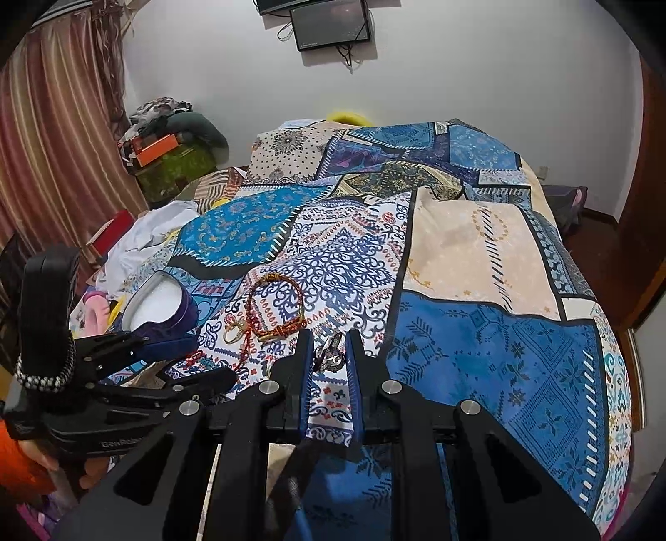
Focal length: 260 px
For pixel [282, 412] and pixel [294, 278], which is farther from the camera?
pixel [294, 278]

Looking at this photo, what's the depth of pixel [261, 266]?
0.287 m

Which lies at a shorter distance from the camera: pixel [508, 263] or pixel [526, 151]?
pixel [508, 263]

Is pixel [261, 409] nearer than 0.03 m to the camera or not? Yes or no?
no

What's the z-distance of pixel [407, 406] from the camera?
0.068 m

